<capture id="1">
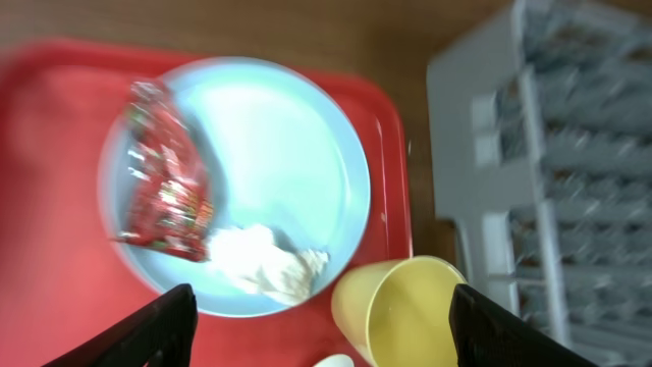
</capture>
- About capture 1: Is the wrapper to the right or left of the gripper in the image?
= left
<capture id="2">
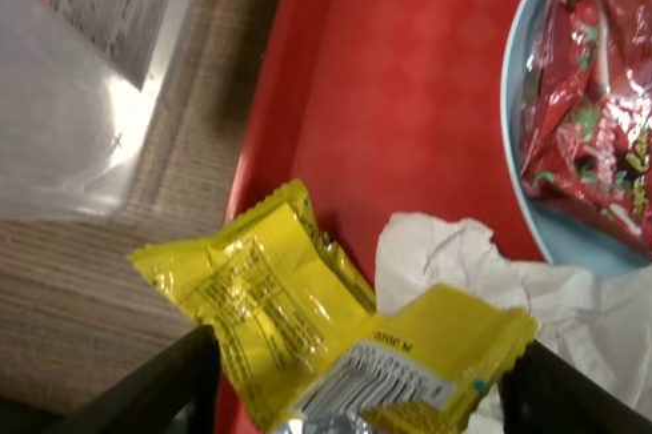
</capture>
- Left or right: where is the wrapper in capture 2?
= right
